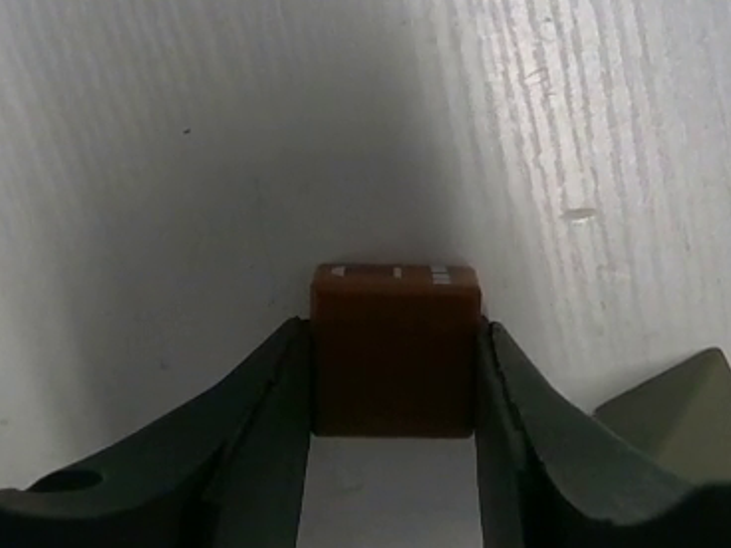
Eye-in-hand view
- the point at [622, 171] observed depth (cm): 14.3
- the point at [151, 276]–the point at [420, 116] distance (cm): 5.9
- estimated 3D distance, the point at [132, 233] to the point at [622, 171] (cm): 9.3
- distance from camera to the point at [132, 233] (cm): 15.0
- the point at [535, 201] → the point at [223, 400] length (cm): 7.2
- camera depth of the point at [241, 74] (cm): 14.2
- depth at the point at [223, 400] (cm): 10.4
